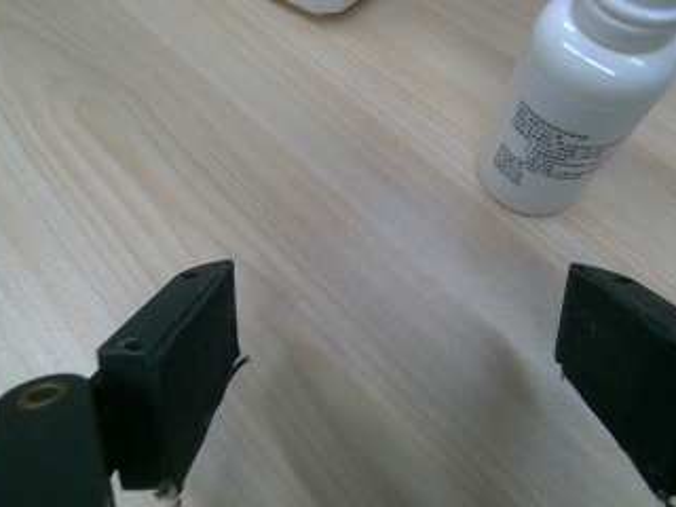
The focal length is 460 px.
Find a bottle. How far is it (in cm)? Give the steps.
Pixel: (601, 66)
Endpoints: (519, 67), (642, 119)
Span in pixels = √((642 - 519)² + (119 - 67)²) = 134 px
True span ≈ 2.8 cm
Depth = focal length · true span / span in pixels = 460 · 2.8 / 134 = 9.6 cm
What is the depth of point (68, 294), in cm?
12.2
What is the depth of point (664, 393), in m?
0.066
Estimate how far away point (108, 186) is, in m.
0.135
